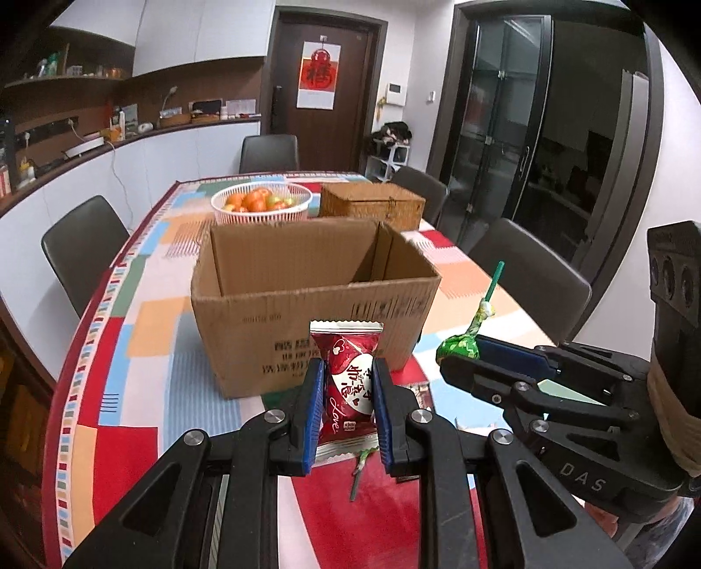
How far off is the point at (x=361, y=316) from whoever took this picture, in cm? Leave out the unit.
24.2
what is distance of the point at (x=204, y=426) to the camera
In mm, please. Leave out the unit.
241
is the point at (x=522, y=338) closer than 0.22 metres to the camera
no
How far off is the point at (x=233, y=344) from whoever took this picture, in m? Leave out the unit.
0.219
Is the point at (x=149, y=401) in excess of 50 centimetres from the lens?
no
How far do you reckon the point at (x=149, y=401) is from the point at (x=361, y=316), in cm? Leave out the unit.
27.5
